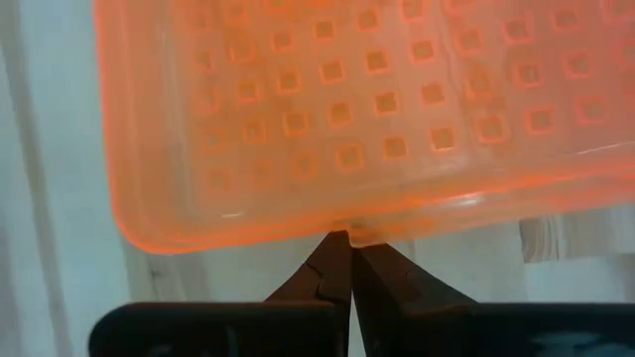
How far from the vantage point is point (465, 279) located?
5.36 inches

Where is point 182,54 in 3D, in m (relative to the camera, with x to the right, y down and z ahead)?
(-0.059, -0.055, 0.139)

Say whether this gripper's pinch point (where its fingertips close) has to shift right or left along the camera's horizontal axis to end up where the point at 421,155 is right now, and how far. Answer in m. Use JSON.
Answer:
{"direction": "right", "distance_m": 0.030}

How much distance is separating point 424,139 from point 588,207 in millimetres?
73

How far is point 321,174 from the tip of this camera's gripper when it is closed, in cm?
3.3

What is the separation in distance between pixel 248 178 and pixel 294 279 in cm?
7.7

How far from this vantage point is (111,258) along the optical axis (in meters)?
0.151

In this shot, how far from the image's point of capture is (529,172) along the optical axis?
0.124 m

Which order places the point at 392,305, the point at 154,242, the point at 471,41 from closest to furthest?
the point at 392,305, the point at 471,41, the point at 154,242

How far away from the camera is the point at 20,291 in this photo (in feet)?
0.518

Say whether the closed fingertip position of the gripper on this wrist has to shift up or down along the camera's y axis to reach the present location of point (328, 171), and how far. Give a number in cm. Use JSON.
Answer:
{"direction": "up", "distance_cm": 2.2}

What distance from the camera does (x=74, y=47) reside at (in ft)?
0.484

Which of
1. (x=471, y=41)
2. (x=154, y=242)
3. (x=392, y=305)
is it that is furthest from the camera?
(x=154, y=242)

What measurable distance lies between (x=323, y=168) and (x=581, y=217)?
4.22 inches

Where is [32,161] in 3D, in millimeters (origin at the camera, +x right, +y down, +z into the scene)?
(-138, -9, 153)

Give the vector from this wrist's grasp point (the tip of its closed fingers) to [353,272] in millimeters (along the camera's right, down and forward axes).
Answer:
(-1, 6, -23)

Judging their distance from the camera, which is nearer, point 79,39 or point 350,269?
point 350,269

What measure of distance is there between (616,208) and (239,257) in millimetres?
158

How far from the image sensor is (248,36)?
13.5 cm

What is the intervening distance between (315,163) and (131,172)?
0.083 m

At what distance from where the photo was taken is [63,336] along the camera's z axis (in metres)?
0.157

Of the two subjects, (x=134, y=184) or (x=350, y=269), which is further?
(x=134, y=184)

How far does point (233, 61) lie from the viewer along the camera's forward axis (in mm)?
136

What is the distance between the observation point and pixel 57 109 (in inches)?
5.91

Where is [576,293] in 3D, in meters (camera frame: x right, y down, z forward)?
(0.107, 0.047, 0.132)

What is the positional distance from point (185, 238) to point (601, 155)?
17.2cm
